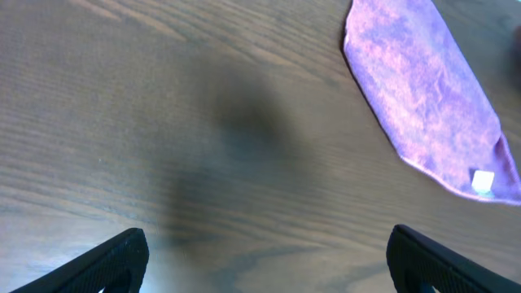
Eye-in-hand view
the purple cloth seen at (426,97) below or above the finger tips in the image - Above.
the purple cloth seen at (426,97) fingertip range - 357 mm.
